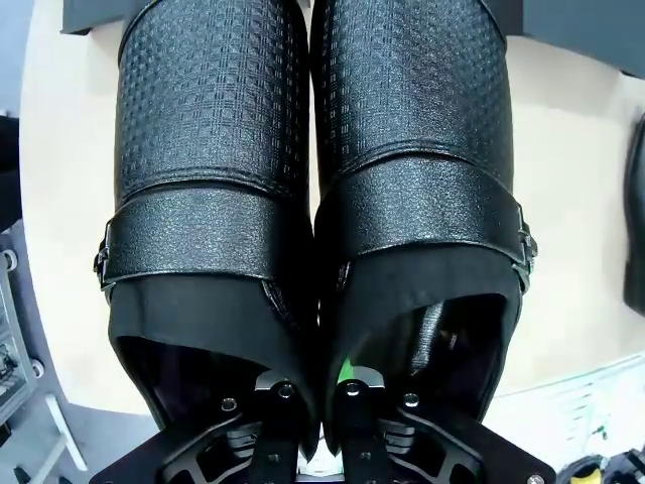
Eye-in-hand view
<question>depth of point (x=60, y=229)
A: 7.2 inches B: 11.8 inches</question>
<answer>B</answer>
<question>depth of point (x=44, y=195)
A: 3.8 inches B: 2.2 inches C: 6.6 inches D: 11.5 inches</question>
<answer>D</answer>
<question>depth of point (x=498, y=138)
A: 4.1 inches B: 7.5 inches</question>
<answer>A</answer>
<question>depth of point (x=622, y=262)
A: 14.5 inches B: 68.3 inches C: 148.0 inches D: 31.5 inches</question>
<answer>A</answer>
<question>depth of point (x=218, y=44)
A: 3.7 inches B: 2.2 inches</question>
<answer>A</answer>
